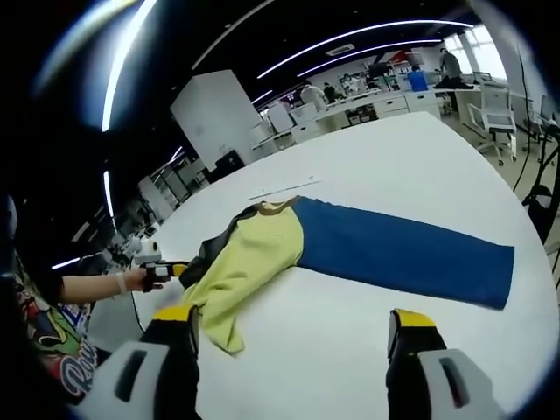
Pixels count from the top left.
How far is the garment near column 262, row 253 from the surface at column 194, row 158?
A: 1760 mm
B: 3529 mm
B
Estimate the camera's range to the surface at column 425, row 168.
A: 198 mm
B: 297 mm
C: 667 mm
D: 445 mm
B
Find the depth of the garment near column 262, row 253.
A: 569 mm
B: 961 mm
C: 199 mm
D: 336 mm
D
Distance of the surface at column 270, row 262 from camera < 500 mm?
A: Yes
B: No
A
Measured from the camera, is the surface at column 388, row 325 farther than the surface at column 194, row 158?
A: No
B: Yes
A
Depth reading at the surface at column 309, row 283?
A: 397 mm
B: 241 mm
B
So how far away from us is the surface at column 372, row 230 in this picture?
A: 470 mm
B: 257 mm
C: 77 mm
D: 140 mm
B
